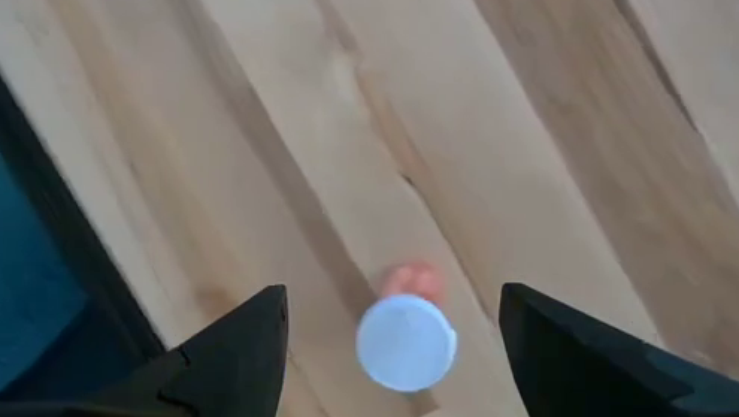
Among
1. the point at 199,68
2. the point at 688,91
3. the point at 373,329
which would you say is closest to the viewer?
the point at 373,329

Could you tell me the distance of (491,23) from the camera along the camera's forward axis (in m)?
0.17

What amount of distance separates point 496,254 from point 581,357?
0.11 metres

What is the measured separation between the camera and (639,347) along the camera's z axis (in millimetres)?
74

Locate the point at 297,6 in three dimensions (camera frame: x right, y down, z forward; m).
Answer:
(-0.027, -0.075, 0.181)

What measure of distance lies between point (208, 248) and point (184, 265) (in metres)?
0.01

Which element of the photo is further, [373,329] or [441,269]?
[441,269]

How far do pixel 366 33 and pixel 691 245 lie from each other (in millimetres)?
138

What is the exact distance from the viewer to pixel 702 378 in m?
0.07

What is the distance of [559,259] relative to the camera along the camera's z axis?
178 mm

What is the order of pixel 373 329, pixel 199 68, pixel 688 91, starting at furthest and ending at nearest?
pixel 199 68
pixel 688 91
pixel 373 329

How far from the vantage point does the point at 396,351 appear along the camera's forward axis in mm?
134

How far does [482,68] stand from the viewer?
17.4 cm

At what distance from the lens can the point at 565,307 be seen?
0.303 ft

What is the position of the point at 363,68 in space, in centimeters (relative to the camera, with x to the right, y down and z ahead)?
(-0.2, -5.2, 18.0)

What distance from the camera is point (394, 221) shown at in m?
0.19

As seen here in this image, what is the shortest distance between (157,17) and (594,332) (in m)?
0.19

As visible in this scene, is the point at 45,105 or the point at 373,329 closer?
the point at 373,329

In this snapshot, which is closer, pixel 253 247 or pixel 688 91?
pixel 688 91

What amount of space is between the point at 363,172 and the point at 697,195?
0.384 feet

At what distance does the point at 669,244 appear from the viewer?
172 millimetres

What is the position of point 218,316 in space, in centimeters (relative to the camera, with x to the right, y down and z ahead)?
(-6.4, 4.6, 20.2)

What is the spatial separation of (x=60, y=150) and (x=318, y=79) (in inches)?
4.68
